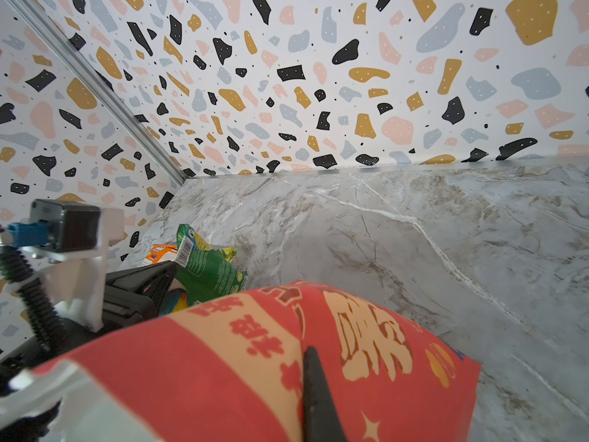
From the viewpoint of this shot, is the red paper bag seen at <222, 364> under 100 mm away?
Yes.
What's the z-distance of the spot at pixel <330, 131> from the camera?
Around 520 mm.
the depth at the spot at pixel <397, 150>?
Around 490 mm.
What depth would a depth sensor at the camera report for the spot at pixel <85, 280>?
Around 196 mm.
